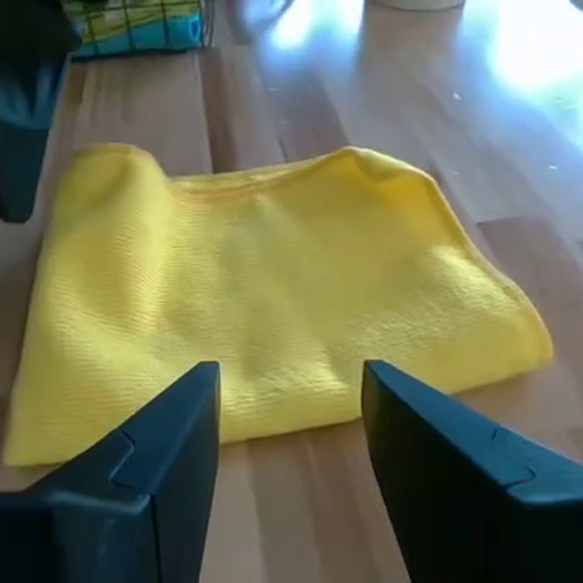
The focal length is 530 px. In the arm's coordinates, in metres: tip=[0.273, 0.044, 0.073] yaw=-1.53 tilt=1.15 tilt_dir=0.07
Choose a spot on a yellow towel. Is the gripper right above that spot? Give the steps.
Yellow towel: at (293, 269)
Going straight down, the gripper lands at: (290, 537)
Error right in the picture ≈ 0.008 m
Error up in the picture ≈ 0.117 m
Picture right, in the arm's axes = (cos(yaw), sin(yaw)) = (cos(-1.53), sin(-1.53)) = (0.041, -0.999)
Picture up, in the arm's axes = (-sin(yaw), cos(yaw)) = (0.999, 0.041)
Move = error right × picture right + error up × picture up = 0.008 × (0.041, -0.999) + 0.117 × (0.999, 0.041) = (0.117, -0.003) m
New position = tip + move = (0.273, 0.044) + (0.117, -0.003) = (0.390, 0.041) m
Distance to move = √(0.117² + (-0.003)²) = 0.117 m
Lined up (within 0.02 m)? 0.117 ≥ 0.02, so no
